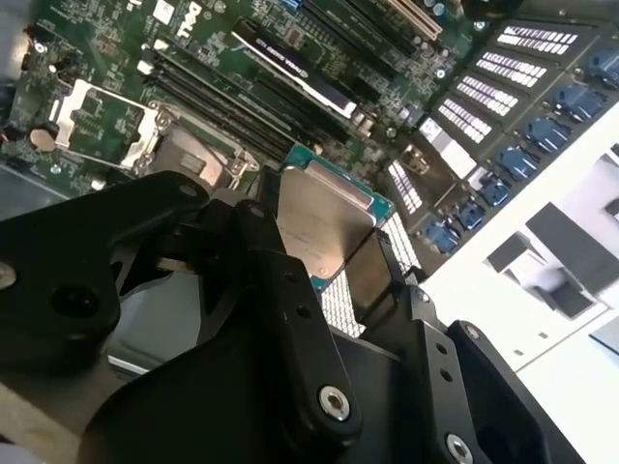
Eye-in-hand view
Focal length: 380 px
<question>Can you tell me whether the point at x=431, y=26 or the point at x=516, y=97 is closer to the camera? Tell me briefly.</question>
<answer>The point at x=516, y=97, it seems.</answer>
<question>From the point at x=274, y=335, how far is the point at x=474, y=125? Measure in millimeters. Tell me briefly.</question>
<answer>About 229mm apart.</answer>
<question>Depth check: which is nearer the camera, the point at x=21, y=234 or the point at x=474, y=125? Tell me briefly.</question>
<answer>That would be the point at x=21, y=234.</answer>
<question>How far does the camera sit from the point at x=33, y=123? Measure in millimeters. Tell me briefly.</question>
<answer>The point at x=33, y=123 sits about 320mm away.</answer>
